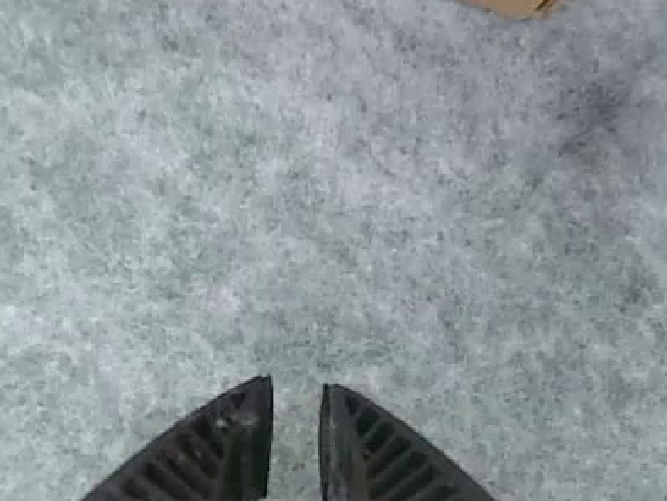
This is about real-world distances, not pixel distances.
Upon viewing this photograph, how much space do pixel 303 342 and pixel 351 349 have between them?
0.013 meters

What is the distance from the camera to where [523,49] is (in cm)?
22.4

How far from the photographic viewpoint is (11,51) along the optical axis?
20.0 cm

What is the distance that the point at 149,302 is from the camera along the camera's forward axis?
0.197 m

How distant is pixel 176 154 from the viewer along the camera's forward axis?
20.4 centimetres

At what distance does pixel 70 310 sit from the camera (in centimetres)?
19.5

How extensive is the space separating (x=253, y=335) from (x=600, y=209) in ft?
0.349

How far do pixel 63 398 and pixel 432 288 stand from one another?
3.97 inches

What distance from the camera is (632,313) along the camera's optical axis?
0.729 ft

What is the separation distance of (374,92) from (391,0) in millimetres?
26

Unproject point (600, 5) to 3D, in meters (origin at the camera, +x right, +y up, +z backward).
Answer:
(0.078, 0.072, -0.230)

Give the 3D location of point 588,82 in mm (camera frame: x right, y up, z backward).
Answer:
(74, 49, -227)

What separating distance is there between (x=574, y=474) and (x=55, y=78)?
0.579 ft

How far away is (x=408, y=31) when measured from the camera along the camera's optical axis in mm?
217

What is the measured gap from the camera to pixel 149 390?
19.7 centimetres

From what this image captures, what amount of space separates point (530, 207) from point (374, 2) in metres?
0.072

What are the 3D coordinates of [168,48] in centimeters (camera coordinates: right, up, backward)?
(-4.4, 5.4, -20.6)

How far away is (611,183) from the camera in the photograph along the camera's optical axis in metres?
0.225
